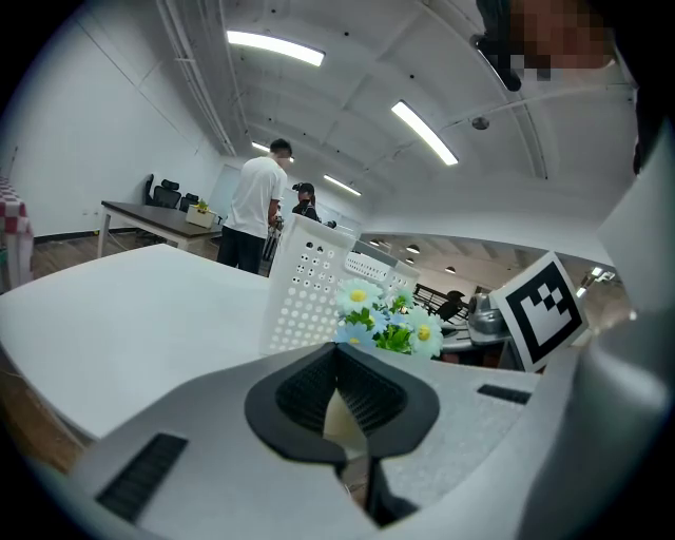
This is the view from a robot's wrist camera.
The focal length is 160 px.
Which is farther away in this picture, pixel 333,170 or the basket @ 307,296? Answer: pixel 333,170
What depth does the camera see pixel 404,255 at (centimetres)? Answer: 576 centimetres
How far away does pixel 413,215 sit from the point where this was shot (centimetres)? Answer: 381 centimetres
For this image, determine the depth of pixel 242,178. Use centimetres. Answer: 106 centimetres
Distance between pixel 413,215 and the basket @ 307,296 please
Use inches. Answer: 173 inches
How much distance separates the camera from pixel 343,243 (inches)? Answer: 8 inches
